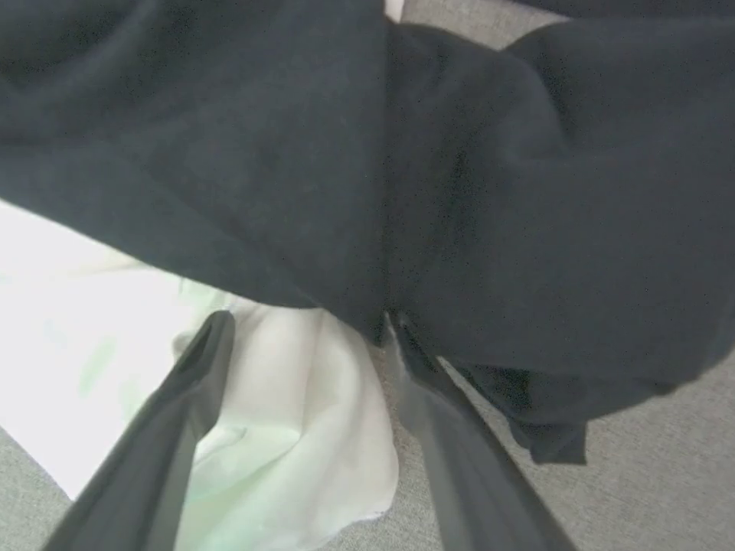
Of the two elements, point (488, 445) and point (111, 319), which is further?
point (111, 319)

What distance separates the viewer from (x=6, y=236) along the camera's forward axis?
0.103 metres

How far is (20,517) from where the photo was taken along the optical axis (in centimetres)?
14.3

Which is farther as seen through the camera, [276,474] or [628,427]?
[628,427]

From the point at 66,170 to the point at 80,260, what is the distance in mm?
27

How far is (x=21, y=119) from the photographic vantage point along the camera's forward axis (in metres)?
0.096

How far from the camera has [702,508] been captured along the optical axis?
0.162 m

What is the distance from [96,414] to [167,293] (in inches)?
1.89

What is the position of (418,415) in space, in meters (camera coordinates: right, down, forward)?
(0.010, 0.028, 0.079)

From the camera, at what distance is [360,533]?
14.9cm

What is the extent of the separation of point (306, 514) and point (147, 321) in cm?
7.4

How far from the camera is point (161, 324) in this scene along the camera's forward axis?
0.108m

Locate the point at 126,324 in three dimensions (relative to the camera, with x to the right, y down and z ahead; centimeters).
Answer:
(-7.5, 1.5, 10.9)

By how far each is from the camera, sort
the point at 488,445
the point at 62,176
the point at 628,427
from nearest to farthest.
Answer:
1. the point at 488,445
2. the point at 62,176
3. the point at 628,427

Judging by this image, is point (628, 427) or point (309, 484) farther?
point (628, 427)

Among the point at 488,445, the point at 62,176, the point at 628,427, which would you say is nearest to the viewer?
the point at 488,445

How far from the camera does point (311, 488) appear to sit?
0.358ft

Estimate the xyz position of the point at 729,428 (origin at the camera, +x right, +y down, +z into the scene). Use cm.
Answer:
(14.4, 6.1, 16.1)

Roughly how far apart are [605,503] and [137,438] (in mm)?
175

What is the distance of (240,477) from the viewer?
0.108m

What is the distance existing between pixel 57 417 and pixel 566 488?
18.8cm

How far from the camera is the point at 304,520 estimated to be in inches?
4.33

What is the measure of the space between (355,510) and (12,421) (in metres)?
0.122
